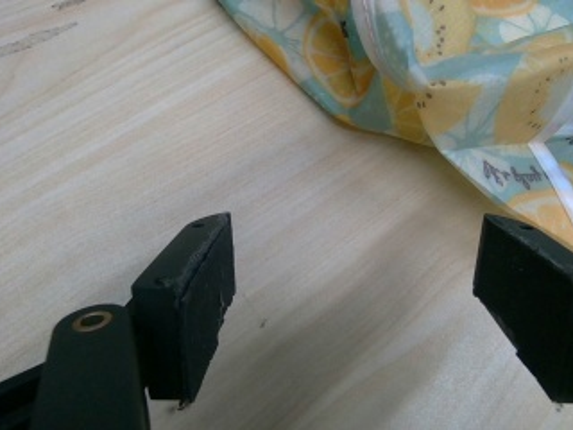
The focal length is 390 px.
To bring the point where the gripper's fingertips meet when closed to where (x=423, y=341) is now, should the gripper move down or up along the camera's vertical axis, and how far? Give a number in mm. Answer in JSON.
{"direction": "down", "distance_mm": 36}

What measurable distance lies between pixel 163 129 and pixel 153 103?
0.042ft

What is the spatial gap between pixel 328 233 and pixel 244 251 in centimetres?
3.1

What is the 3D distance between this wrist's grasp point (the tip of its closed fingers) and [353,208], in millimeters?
34

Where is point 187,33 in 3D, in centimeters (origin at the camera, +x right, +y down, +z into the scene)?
(-4.1, -7.6, 16.7)

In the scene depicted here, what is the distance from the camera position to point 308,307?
13.2cm

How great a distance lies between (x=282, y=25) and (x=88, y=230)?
10.9 centimetres

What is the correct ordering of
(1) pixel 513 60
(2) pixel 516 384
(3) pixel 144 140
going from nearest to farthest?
(1) pixel 513 60 → (2) pixel 516 384 → (3) pixel 144 140

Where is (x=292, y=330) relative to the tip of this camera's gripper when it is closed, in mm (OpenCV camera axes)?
(-18, 31, 17)

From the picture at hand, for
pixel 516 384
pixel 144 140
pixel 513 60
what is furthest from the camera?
pixel 144 140

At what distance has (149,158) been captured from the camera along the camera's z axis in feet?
0.482

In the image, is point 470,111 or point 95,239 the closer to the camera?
point 470,111

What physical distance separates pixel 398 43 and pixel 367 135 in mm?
53

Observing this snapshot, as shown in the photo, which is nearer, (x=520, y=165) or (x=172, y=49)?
(x=520, y=165)

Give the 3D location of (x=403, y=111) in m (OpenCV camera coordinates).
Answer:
(0.043, -0.037, 0.138)

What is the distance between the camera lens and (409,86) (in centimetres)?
10.7

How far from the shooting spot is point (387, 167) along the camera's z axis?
0.151 m

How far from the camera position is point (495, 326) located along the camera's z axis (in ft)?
0.433

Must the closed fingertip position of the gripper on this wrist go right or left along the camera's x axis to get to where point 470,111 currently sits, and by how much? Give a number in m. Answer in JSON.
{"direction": "right", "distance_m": 0.031}

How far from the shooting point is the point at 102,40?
0.536 ft

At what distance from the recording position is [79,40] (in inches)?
6.41

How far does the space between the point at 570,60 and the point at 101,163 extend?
0.498ft

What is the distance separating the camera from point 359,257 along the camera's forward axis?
0.138m

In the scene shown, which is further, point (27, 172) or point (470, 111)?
point (27, 172)

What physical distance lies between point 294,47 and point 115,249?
4.12 inches

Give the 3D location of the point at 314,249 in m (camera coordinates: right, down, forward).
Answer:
(0.010, 0.012, 0.138)

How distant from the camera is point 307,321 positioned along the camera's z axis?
0.427ft
